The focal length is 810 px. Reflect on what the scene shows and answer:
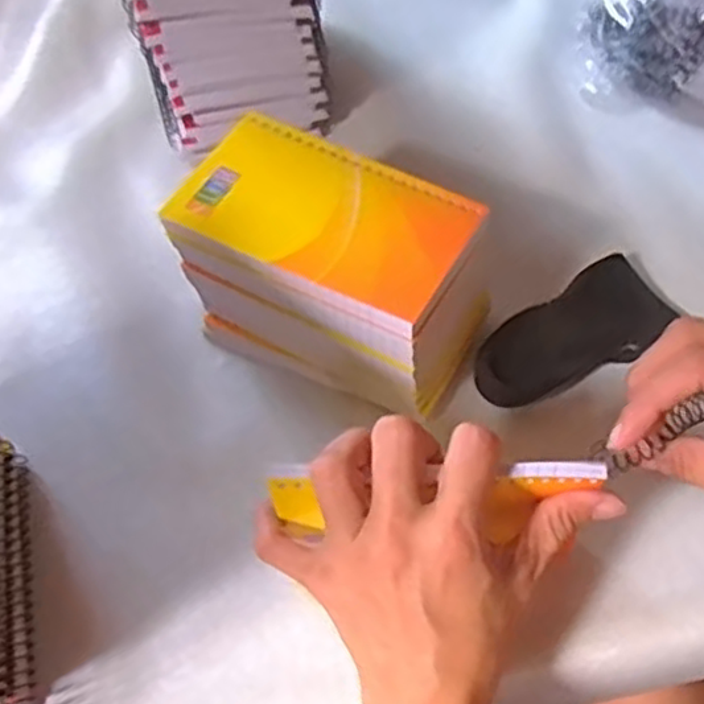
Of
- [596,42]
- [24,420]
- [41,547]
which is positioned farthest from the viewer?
[596,42]

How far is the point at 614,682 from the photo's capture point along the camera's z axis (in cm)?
33.6

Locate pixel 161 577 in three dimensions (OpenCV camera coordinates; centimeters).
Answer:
(-8.6, 10.5, 36.8)

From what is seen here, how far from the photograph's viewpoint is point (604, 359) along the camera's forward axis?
42.3 centimetres

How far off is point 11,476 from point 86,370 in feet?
0.241

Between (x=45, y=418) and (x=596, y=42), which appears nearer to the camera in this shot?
(x=45, y=418)

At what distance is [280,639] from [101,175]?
1.008 feet

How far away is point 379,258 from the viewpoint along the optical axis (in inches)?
14.72

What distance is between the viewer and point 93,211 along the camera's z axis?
0.506 m

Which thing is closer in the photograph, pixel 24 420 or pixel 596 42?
pixel 24 420

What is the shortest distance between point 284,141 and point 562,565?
0.246 m

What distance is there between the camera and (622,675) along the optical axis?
0.337 m

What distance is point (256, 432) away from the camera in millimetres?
417

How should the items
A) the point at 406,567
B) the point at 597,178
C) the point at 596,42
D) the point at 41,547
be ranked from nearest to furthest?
the point at 406,567, the point at 41,547, the point at 597,178, the point at 596,42

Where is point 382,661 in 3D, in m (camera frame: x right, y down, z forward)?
(0.012, 0.120, 0.299)

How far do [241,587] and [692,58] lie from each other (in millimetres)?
424

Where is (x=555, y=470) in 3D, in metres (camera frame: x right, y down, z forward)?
(0.080, 0.047, 0.306)

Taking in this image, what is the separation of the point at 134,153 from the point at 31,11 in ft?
0.503

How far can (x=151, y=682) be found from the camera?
341 millimetres

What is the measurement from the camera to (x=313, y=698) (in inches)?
13.09

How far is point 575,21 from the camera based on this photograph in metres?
0.584

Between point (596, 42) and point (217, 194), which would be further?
point (596, 42)

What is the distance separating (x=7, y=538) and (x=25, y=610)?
3.4cm
